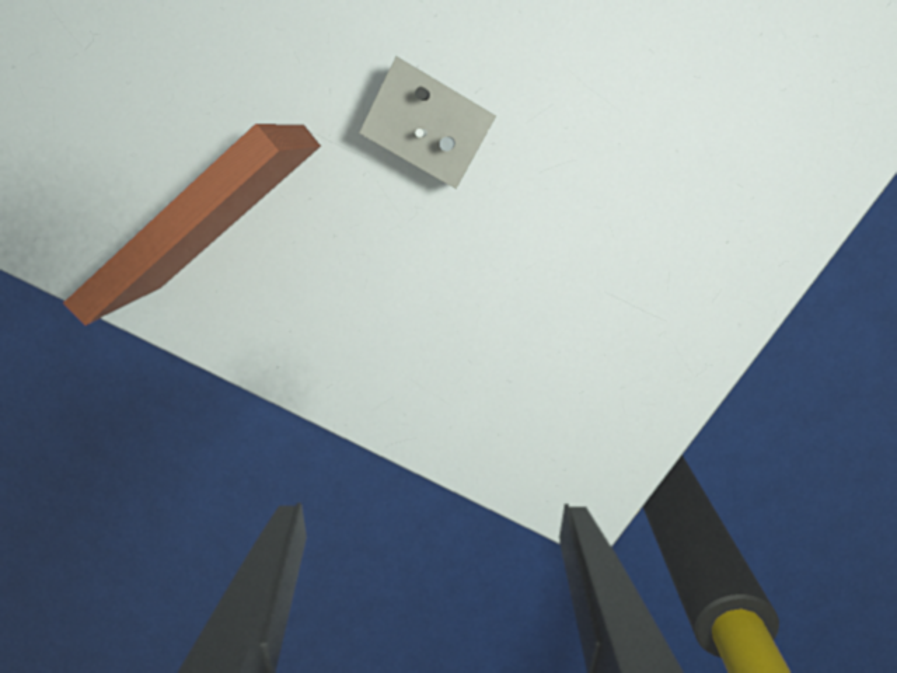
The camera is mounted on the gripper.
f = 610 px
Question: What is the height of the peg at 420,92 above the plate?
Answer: 3 cm.

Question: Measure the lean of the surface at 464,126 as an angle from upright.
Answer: 90°.

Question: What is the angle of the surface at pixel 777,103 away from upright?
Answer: 90°.

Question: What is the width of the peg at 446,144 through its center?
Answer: 1 cm.

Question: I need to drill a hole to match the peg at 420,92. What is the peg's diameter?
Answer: 1 cm.

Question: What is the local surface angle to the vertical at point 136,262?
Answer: 90°.

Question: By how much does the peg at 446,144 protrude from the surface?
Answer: 3 cm.

